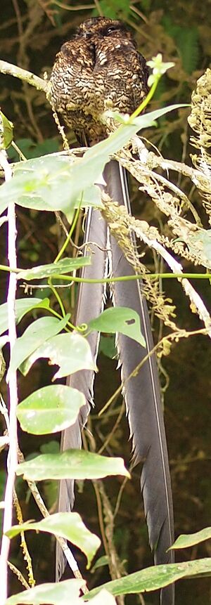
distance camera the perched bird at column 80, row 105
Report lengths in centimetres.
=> 173 centimetres
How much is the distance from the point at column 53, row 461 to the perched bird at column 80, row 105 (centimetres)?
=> 75 centimetres
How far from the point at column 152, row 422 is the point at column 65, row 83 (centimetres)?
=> 51 centimetres
